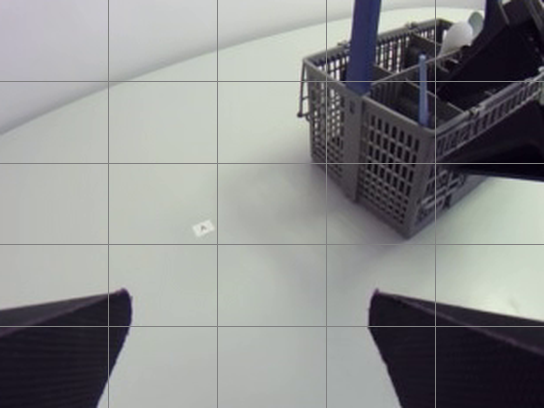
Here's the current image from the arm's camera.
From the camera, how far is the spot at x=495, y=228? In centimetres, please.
34 cm

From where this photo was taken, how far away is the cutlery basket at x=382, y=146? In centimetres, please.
30 cm

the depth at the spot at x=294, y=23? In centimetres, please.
70 cm

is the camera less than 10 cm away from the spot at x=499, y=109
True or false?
false

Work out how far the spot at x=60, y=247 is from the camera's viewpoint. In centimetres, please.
36 cm

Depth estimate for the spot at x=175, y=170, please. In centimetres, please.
43 cm

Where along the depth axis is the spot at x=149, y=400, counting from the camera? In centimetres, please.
25 cm

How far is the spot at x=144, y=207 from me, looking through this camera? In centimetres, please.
39 cm

